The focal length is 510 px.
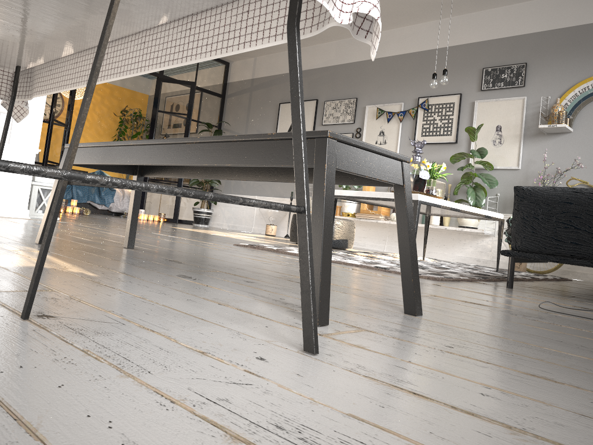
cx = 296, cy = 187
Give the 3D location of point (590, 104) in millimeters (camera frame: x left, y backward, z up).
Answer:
(-2974, -5184, 838)

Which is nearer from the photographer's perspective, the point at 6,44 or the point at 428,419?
the point at 428,419

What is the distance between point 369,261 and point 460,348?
2593 millimetres

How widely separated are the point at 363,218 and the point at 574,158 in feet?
8.04

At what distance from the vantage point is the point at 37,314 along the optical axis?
948 mm

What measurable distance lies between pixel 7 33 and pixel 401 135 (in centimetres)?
546

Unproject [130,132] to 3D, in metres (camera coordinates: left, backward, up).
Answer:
(3.52, -10.87, 1.17)

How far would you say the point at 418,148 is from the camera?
3.53m

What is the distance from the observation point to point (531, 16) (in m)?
5.71

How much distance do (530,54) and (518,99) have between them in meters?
0.52

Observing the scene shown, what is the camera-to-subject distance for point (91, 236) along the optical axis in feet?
10.2

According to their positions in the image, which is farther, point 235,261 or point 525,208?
point 525,208

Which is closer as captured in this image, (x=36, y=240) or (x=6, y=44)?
(x=6, y=44)

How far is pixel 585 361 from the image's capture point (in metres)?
1.11

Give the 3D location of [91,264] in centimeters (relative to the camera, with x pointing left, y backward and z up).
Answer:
(71, -177, -27)

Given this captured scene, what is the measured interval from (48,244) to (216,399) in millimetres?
439

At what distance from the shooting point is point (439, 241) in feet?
20.0

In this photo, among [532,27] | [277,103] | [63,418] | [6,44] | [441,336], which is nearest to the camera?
[63,418]

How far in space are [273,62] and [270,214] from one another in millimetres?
2667

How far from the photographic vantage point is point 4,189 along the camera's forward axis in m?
4.19

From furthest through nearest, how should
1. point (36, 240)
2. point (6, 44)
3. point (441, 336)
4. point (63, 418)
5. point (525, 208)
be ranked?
1. point (525, 208)
2. point (36, 240)
3. point (6, 44)
4. point (441, 336)
5. point (63, 418)

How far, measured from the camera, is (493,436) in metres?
0.61

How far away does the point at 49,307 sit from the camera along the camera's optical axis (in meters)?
1.02
